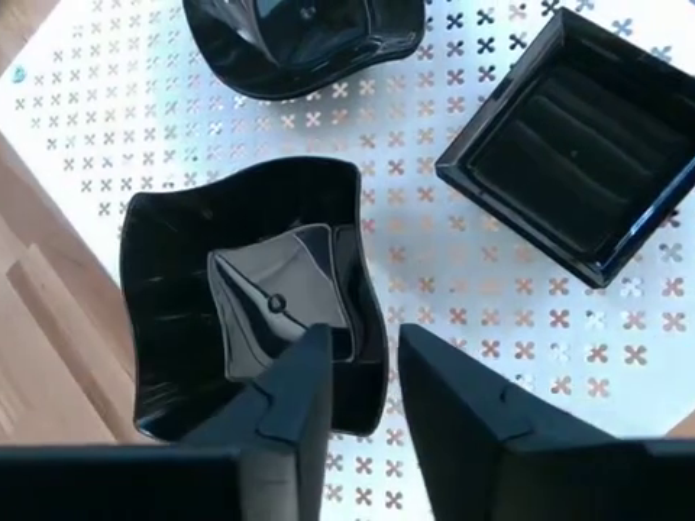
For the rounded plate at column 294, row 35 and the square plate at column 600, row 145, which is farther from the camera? The rounded plate.
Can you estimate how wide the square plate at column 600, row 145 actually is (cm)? I'd put it at 6.4 centimetres.
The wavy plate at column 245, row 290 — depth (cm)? I'd say 17.9 centimetres.
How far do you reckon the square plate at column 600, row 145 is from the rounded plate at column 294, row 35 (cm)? Straight line: 11.6 centimetres.
